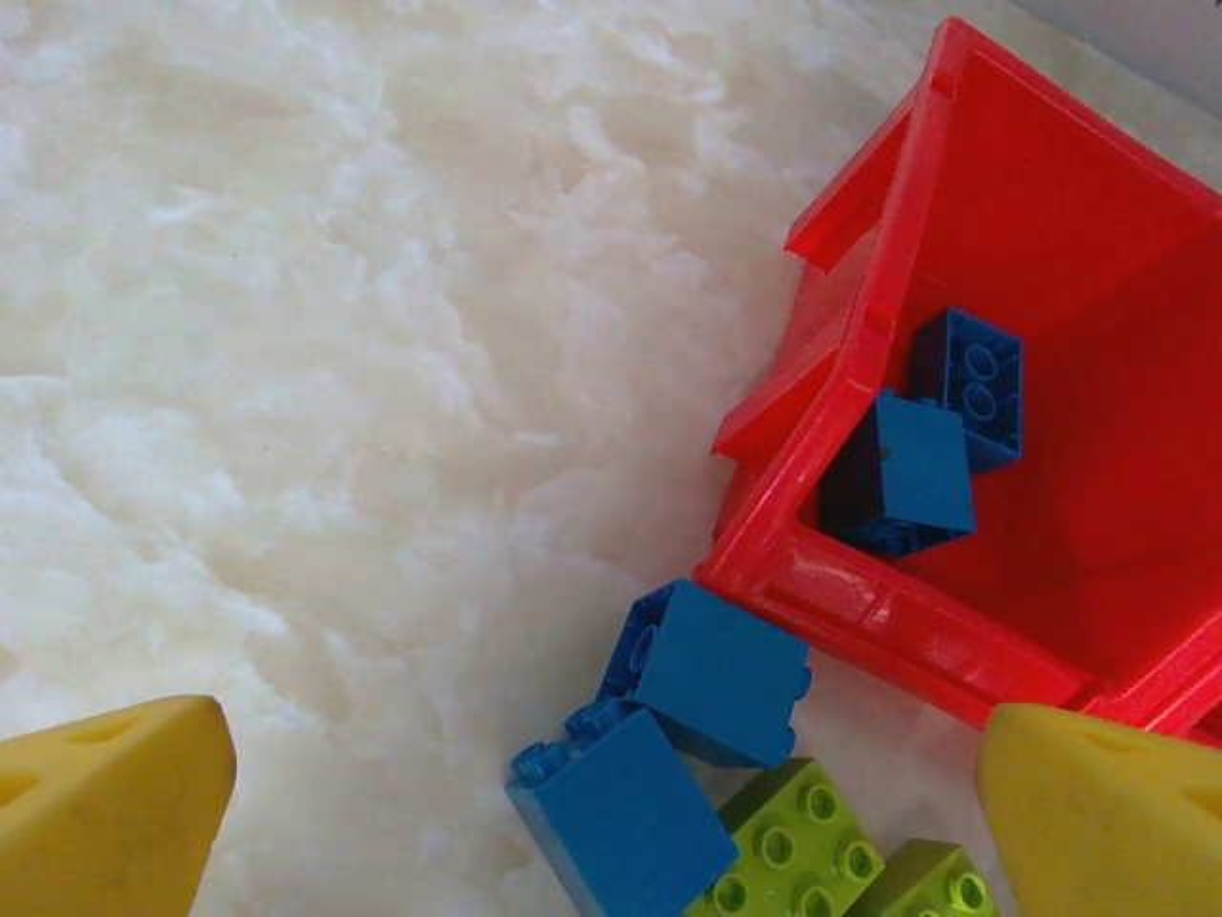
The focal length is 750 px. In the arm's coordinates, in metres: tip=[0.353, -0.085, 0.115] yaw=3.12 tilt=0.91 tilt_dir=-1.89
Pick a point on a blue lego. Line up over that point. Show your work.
Blue lego: at (722, 677)
Going straight down, the gripper lands at: (453, 759)
Error right in the image ≈ 0.056 m
Error up in the image ≈ 0.018 m
Image right, in the arm's axes = (cos(yaw), sin(yaw)) = (cos(3.12), sin(3.12)) = (-1.000, 0.022)
Image up, in the arm's axes = (-sin(yaw), cos(yaw)) = (-0.022, -1.000)
Move = error right · image right + error up · image up = 0.056 · (-1.000, 0.022) + 0.018 · (-0.022, -1.000) = (-0.056, -0.017) m
Goal = tip + move = (0.353, -0.085) + (-0.056, -0.017) = (0.297, -0.102) m
Distance to move = √((-0.056)² + (-0.017)²) = 0.059 m
Lined up before the move (within 0.02 m)? 0.059 ≥ 0.02, so no
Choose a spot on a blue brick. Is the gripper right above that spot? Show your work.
Blue brick: at (965, 363)
Going straight down, the gripper lands at: (453, 759)
Error right in the image ≈ 0.155 m
Error up in the image ≈ 0.125 m
Image right, in the arm's axes = (cos(yaw), sin(yaw)) = (cos(3.12), sin(3.12)) = (-1.000, 0.022)
Image up, in the arm's axes = (-sin(yaw), cos(yaw)) = (-0.022, -1.000)
Move = error right · image right + error up · image up = 0.155 · (-1.000, 0.022) + 0.125 · (-0.022, -1.000) = (-0.158, -0.122) m
Goal = tip + move = (0.353, -0.085) + (-0.158, -0.122) = (0.195, -0.207) m
Distance to move = √((-0.158)² + (-0.122)²) = 0.200 m
Lined up (within 0.02 m)? 0.200 ≥ 0.02, so no
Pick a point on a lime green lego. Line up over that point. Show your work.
Lime green lego: at (804, 864)
Going straight down, the gripper lands at: (453, 759)
Error right in the image ≈ 0.082 m
Error up in the image ≈ -0.023 m
Image right, in the arm's axes = (cos(yaw), sin(yaw)) = (cos(3.12), sin(3.12)) = (-1.000, 0.022)
Image up, in the arm's axes = (-sin(yaw), cos(yaw)) = (-0.022, -1.000)
Move = error right · image right + error up · image up = 0.082 · (-1.000, 0.022) + (-0.023) · (-0.022, -1.000) = (-0.081, 0.025) m
Goal = tip + move = (0.353, -0.085) + (-0.081, 0.025) = (0.272, -0.060) m
Distance to move = √((-0.081)² + 0.025²) = 0.085 m
Lined up before the move (within 0.02 m)? 0.085 ≥ 0.02, so no
